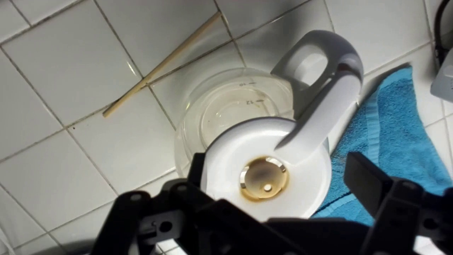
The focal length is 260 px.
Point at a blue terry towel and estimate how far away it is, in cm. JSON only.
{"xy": [393, 128], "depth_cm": 33.9}
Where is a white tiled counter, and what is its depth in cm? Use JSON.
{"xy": [131, 159], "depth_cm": 33.0}
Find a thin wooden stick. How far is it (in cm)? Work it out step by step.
Location: (162, 65)
Edges: (104, 116), (220, 13)
Size in pixels = √((220 - 104)² + (116 - 13)²) = 155 px
Real size ≈ 17.8 cm
Distance = focal length · real size / size in pixels = 260 · 17.8 / 155 = 29.9 cm
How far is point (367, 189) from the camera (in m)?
0.14
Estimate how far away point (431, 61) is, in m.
0.33
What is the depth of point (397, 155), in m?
0.36
